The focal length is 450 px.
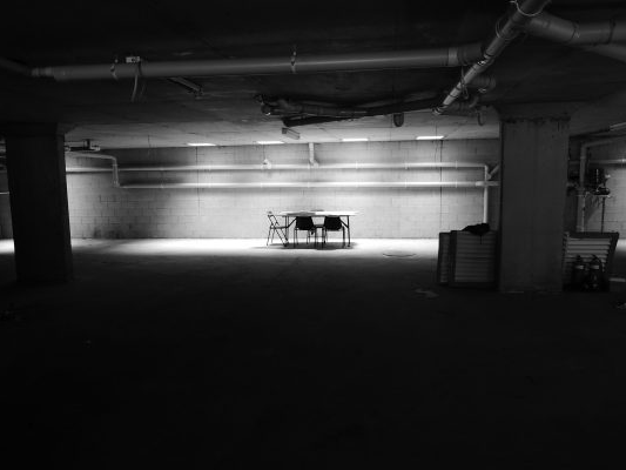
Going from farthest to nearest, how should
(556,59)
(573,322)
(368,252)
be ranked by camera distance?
1. (368,252)
2. (573,322)
3. (556,59)

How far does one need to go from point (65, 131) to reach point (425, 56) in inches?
231

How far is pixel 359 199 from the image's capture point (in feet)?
37.4

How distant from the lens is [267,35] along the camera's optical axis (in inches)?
126

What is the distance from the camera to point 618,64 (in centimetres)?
397

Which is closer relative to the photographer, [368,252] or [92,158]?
[368,252]

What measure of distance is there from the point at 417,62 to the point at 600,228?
9695 mm

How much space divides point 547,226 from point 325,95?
3263mm

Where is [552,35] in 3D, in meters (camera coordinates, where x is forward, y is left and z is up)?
(2.66, -1.42, 1.18)

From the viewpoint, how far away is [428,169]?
11043mm

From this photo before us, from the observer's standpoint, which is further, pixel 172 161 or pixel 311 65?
pixel 172 161

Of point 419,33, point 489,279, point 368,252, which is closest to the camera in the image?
point 419,33

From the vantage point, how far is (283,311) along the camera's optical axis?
4984 mm

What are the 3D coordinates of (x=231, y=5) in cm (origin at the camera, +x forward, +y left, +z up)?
(267, 48, 136)

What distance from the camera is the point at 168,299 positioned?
18.5ft

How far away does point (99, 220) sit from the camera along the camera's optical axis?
1248 cm

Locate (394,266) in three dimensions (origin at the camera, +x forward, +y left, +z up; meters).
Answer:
(7.66, -1.38, -0.53)

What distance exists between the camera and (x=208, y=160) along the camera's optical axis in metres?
11.8

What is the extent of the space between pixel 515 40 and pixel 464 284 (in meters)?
3.54

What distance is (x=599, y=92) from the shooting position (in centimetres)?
515

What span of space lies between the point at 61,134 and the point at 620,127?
32.6 feet

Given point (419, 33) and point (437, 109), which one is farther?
point (437, 109)

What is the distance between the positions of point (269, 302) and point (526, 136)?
3.83 metres
